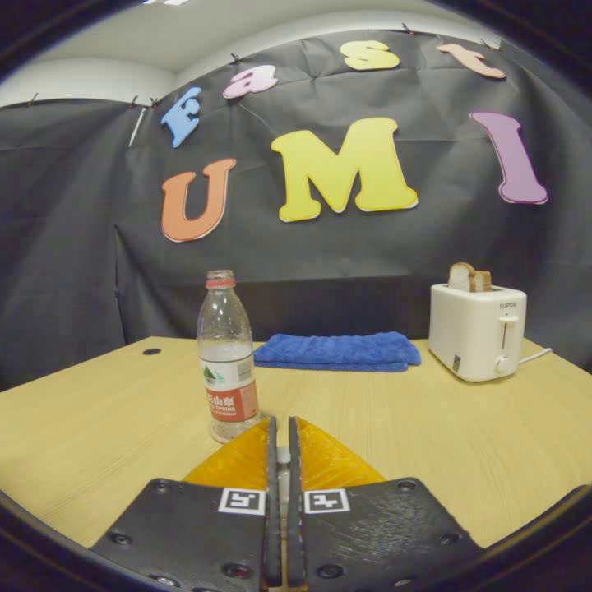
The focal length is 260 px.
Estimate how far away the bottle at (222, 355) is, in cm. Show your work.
Physical span ≈ 5.8 cm
Edges: (200, 358), (252, 353)
Span in pixels = √((252 − 200)² + (358 − 353)²) = 52 px
Distance from the camera = focal length × physical span / span in pixels = 260 × 5.8 / 52 = 29.0 cm
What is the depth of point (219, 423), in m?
0.290
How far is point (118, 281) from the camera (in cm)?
100.5
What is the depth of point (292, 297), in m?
0.717
